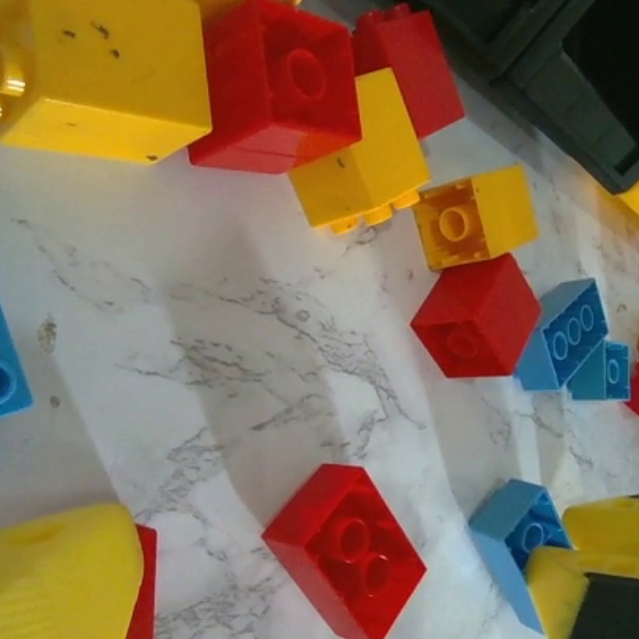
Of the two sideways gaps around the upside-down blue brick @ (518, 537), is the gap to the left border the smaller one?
no
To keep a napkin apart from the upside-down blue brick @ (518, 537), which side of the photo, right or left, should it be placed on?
left
